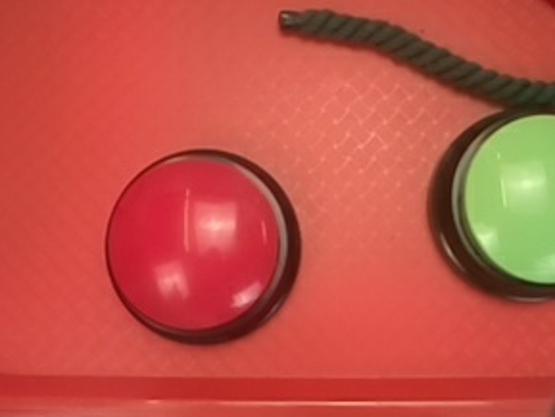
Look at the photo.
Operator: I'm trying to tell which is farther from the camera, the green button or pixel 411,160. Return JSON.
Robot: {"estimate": "pixel 411,160"}
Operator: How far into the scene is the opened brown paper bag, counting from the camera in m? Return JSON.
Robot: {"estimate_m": null}
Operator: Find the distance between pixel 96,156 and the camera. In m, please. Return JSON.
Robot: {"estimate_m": 0.310}
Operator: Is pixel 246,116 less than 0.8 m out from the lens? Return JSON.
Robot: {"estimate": true}
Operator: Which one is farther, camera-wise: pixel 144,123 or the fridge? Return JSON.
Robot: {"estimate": null}
